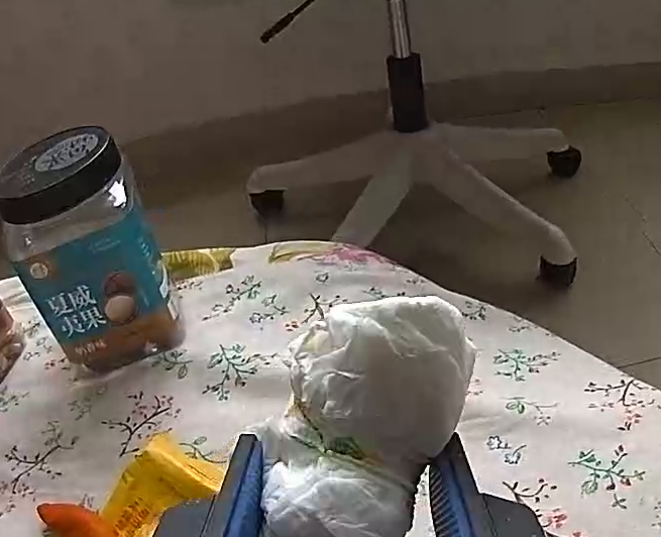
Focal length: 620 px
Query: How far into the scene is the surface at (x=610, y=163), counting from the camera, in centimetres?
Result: Close to 106.3 centimetres.
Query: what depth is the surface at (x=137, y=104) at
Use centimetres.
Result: 124.1 centimetres.
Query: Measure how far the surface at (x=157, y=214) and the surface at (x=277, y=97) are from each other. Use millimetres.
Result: It comes to 348 millimetres.
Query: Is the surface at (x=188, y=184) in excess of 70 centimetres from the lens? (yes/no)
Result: yes
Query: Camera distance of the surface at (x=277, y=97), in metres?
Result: Depth: 1.267 metres.
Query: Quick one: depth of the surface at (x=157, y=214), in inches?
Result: It's 46.2 inches away.
